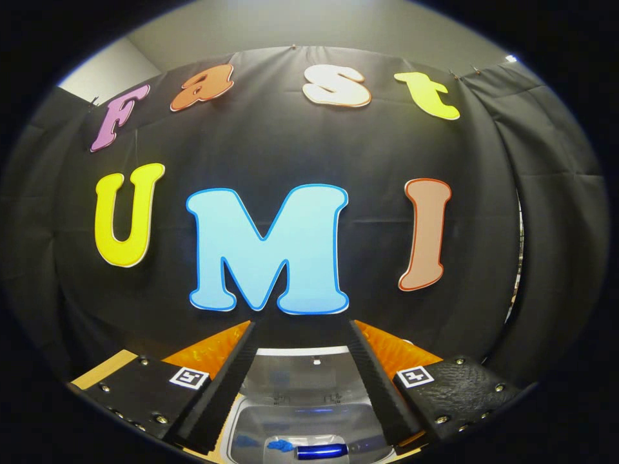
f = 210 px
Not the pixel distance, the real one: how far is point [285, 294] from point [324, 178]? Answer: 0.27 metres
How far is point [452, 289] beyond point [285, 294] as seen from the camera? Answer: 0.07 metres
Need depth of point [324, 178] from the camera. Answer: 0.40 metres
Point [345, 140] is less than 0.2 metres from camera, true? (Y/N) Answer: N
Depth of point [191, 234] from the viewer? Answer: 0.39 metres
